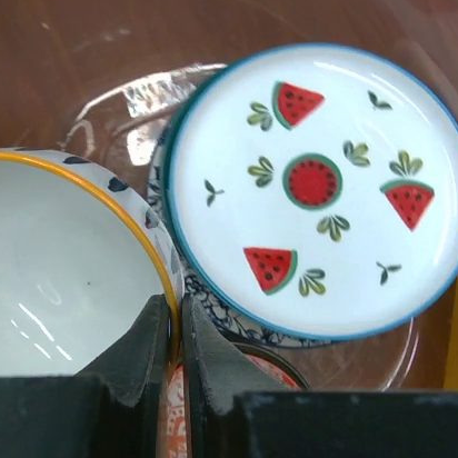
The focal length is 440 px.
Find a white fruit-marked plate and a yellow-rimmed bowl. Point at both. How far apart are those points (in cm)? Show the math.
White fruit-marked plate: at (320, 178), depth ≈ 30.4 cm
Yellow-rimmed bowl: at (19, 257), depth ≈ 17.7 cm
Offset in the image plane ≈ 17.2 cm
Depth offset = 30.4 - 17.7 = 12.7 cm
Total distance = √(offset in the image plane² + depth offset²) = √(17.2² + 12.7²) = 21.4 cm
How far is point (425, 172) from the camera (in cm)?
30.0
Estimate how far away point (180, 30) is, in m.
0.388
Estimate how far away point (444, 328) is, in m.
0.358
